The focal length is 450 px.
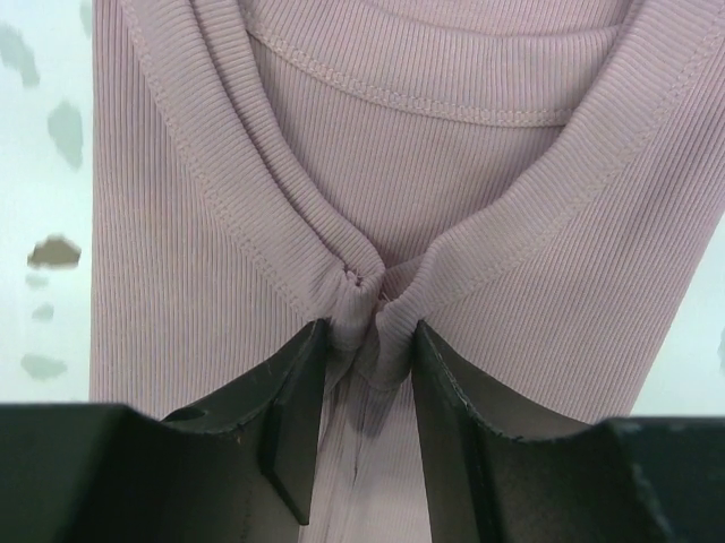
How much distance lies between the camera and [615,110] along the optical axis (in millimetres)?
129

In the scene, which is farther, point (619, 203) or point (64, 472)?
point (619, 203)

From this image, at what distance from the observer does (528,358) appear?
151 millimetres

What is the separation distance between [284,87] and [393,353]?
9.0 centimetres

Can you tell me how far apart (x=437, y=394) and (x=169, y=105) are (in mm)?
114

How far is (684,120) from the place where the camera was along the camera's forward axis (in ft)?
0.426

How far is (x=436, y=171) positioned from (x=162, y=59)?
0.088 meters

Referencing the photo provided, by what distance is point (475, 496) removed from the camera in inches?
2.37

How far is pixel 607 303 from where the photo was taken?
14.4 centimetres

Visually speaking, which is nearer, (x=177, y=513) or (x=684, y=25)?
(x=177, y=513)

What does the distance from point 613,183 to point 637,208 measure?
0.011m

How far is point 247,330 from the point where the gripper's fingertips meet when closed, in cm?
4.2

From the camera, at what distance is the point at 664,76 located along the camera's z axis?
12.6 cm

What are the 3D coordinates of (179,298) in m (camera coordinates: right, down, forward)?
(-0.065, 0.007, 0.151)

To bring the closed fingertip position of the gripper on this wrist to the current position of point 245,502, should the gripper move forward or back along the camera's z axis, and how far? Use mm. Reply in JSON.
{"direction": "back", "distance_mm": 88}

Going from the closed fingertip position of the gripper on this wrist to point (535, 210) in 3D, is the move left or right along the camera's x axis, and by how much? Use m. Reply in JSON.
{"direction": "right", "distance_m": 0.052}

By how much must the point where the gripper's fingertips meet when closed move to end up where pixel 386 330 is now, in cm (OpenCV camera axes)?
(0.6, -0.1, -0.6)

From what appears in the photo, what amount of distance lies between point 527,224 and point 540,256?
12mm

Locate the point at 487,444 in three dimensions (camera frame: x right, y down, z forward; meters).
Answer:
(0.014, 0.021, 0.055)

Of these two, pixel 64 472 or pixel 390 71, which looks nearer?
pixel 64 472

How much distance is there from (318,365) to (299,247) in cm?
4.0

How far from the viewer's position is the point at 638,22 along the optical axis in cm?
12.3

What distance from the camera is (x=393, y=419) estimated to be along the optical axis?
159mm

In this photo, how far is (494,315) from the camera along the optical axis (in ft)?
0.486

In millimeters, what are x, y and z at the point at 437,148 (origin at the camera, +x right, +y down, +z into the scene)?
(20, -40, 137)
